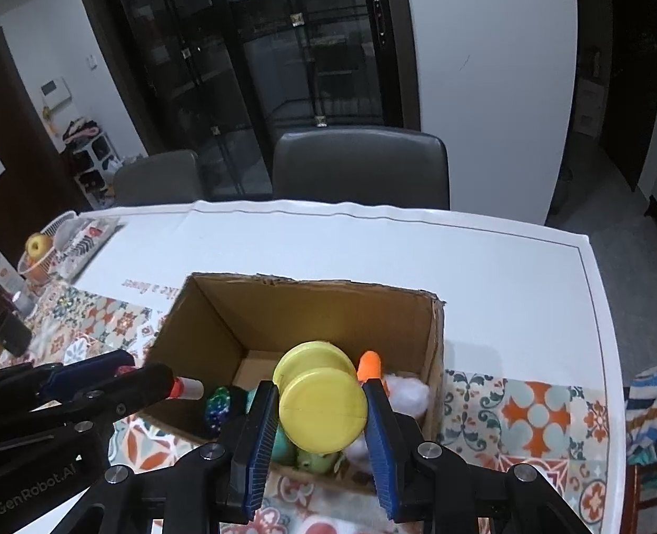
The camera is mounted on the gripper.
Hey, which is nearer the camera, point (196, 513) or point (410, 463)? Point (196, 513).
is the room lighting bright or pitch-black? bright
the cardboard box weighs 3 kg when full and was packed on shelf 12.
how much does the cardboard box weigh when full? 3 kg
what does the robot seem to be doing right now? it seems to be moving a yellow object into or out of a cardboard box.
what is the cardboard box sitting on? the table
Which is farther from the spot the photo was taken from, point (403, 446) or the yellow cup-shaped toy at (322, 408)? The yellow cup-shaped toy at (322, 408).
